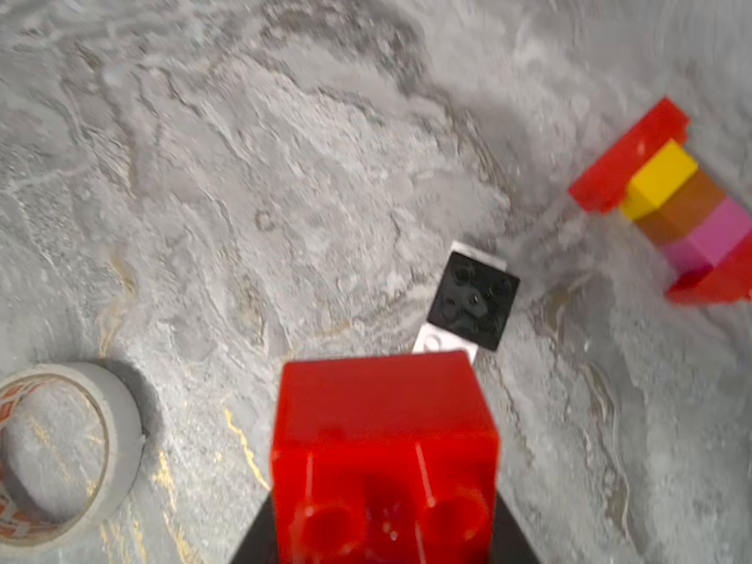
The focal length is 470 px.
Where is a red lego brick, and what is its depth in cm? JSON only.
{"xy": [385, 463], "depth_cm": 6.9}
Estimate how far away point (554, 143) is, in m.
0.29
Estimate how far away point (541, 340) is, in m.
0.27
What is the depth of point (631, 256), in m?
0.28
